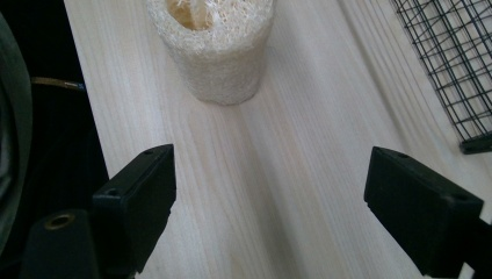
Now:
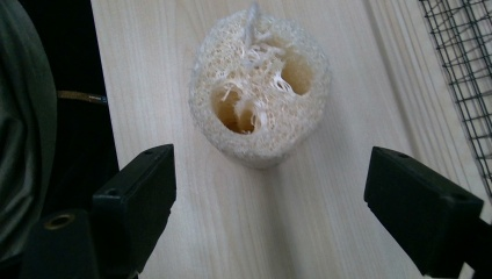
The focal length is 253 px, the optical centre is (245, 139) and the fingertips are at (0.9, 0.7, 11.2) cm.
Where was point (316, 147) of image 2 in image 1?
[282, 80]
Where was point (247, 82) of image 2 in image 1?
out of view
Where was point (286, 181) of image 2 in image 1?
[260, 123]
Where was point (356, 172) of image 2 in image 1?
[325, 106]
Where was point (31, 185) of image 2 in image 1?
[8, 166]
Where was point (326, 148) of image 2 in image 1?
[292, 82]
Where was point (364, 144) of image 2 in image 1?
[329, 77]
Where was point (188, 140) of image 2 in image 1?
[162, 95]
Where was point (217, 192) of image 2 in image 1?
[192, 133]
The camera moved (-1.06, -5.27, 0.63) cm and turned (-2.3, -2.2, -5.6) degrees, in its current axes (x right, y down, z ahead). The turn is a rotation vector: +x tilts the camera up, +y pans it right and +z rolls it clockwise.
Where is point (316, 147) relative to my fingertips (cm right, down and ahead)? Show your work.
Same point in image 1: (282, 80)
Lens distortion: small
Corrected for the turn = (282, 80) rotated by (2.3, 2.2, 5.6) degrees = (299, 73)
Shift in y = 73 − 147 = -74 px
Pixels from centre = 73 − 139 = -66 px
Depth = (focal length × move down − pixels from centre × move ahead) ÷ shift = (253 × (-5.27) − (-66) × 0.63) ÷ (-74) = (-1333.31 − (-41.58)) ÷ (-74) = -1291.73 ÷ (-74) = 17.5 cm
Right of the camera = (x − centre x) × depth ÷ focal length = (316 − 245) × 17.5 ÷ 253 = 4.9 cm
Down from the camera = (y − centre y) × depth ÷ focal length = (147 − 139) × 17.5 ÷ 253 = 0.6 cm
Offset = (right, down, depth) − fingertips = (4.9, 0.6, 17.5) − (0.9, 0.7, 11.2) = (4.0, -0.1, 6.3) cm
Between the fingers? no
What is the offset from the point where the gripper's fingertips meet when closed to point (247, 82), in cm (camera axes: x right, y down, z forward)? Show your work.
Same point in image 1: out of view, so can't triangulate
Estimated depth ≈ 10.5 cm
Right of the camera = (x − centre x) × depth ÷ focal length = (247 − 245) × 10.5 ÷ 253 = 0.1 cm
Down from the camera = (y − centre y) × depth ÷ focal length = (82 − 139) × 10.5 ÷ 253 = -2.4 cm
Offset = (right, down, depth) − fingertips = (0.1, -2.4, 10.5) − (0.9, 0.7, 11.2) = (-0.8, -3.1, -0.7) cm
Between the fingers? no
